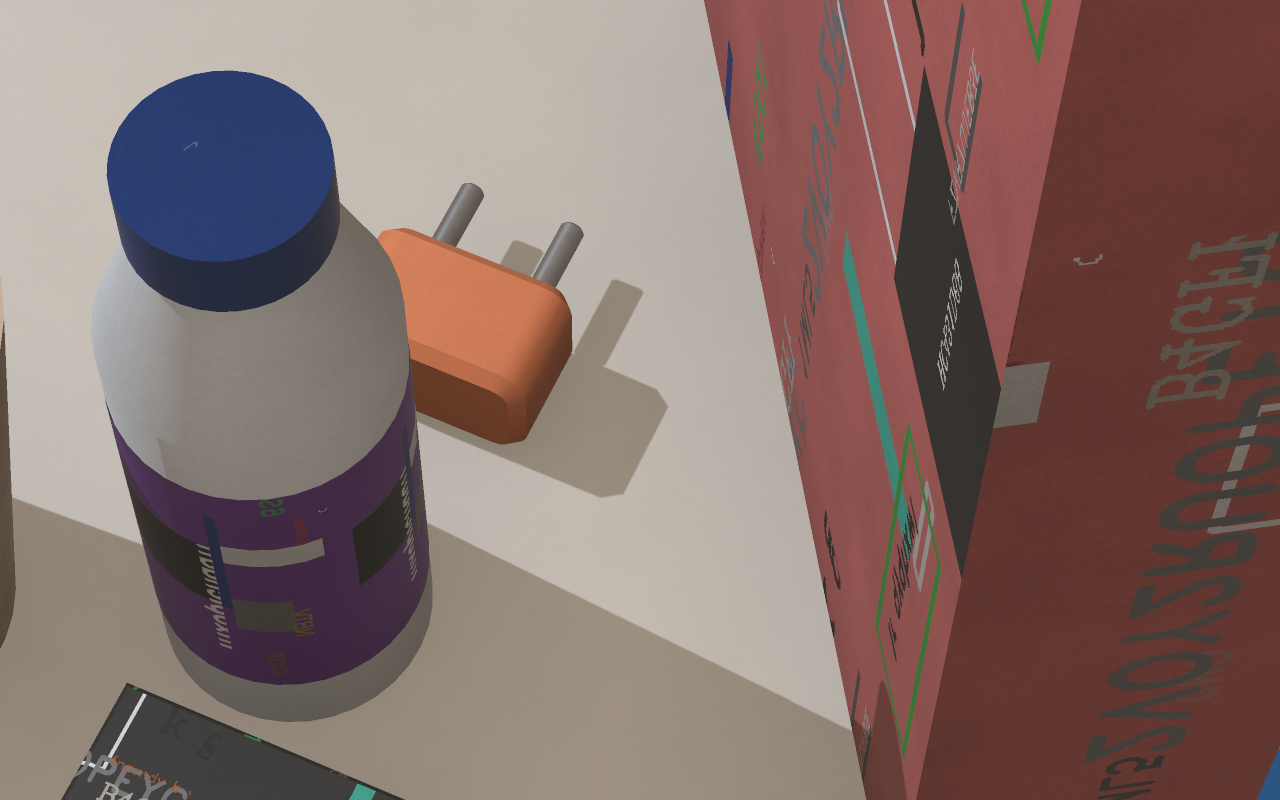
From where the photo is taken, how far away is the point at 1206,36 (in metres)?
0.34

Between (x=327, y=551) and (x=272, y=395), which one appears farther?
(x=327, y=551)

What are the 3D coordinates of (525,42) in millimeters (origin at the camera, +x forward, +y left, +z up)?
(629, 21, 65)

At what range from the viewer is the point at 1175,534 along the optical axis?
437 mm

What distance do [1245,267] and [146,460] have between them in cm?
18.2

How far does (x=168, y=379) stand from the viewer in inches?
18.77

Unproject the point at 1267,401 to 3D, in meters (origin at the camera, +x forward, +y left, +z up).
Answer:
(0.408, -0.074, 0.000)

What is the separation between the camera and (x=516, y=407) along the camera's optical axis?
57.5 centimetres

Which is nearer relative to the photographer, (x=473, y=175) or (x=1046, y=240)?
(x=1046, y=240)

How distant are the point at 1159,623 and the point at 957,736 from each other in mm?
38

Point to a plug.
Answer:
(481, 325)

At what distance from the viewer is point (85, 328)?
600mm

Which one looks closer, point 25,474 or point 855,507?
point 855,507

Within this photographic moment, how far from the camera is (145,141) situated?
0.46 meters

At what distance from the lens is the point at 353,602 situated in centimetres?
53.3

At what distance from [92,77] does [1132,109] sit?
0.32 metres

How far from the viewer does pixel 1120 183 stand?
14.14 inches

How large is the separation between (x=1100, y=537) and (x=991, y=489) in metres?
0.02
